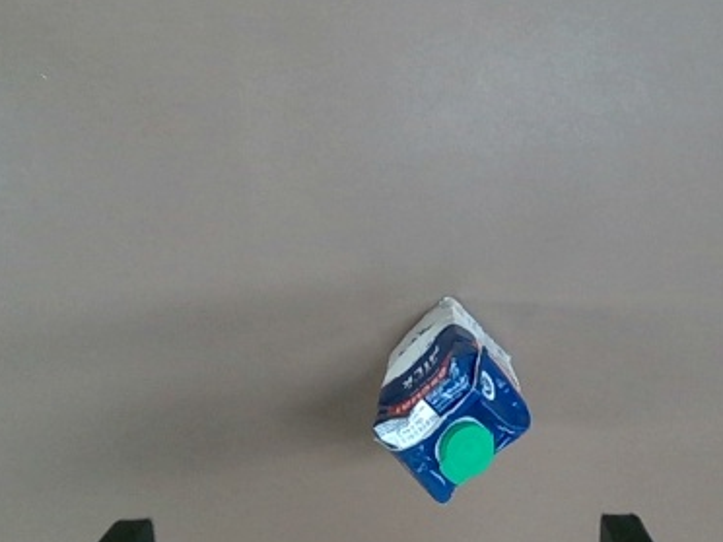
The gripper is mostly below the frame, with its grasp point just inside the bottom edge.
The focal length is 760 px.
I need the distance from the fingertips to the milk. 26.9 cm.
